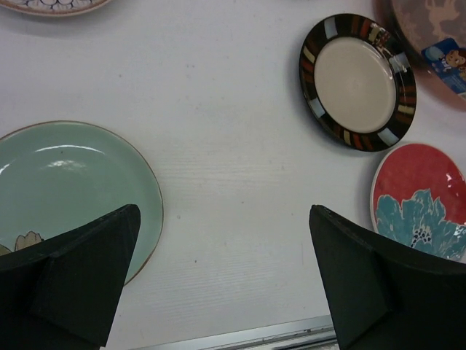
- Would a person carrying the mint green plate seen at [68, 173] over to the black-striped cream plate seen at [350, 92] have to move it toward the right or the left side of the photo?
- right
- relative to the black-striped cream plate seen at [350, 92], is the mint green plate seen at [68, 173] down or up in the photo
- down
